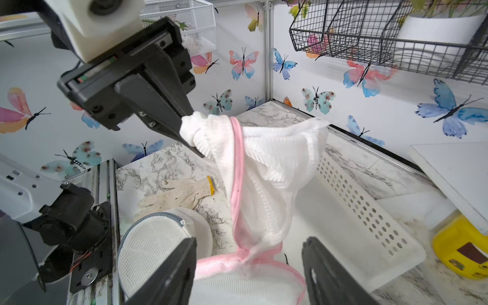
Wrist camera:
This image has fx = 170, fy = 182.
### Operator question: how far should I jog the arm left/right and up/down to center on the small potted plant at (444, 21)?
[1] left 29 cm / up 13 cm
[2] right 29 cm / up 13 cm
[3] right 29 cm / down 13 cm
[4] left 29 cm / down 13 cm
[2]

